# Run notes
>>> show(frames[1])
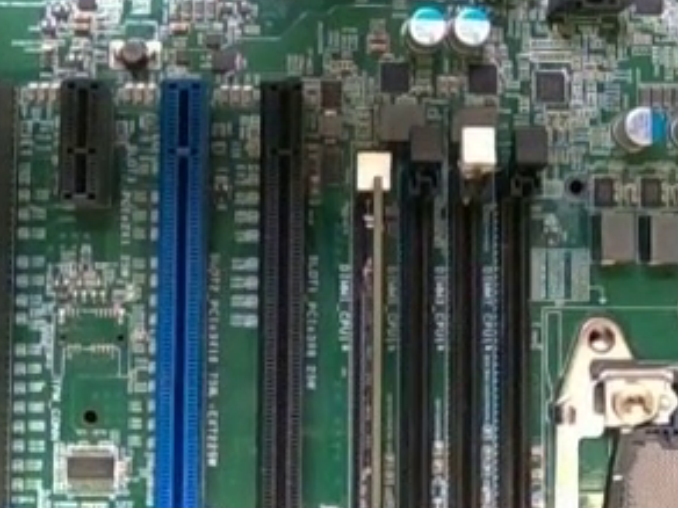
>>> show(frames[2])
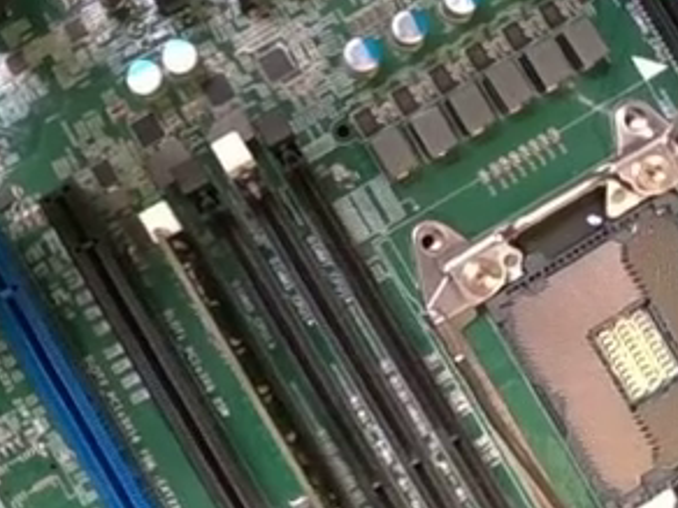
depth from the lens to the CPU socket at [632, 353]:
9 inches
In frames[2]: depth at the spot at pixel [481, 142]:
8 inches
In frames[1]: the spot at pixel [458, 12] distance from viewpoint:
8 inches
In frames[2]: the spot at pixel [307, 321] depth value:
8 inches
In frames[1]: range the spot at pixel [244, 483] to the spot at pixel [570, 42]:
5 inches
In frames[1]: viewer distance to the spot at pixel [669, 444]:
8 inches
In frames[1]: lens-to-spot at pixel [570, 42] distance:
8 inches
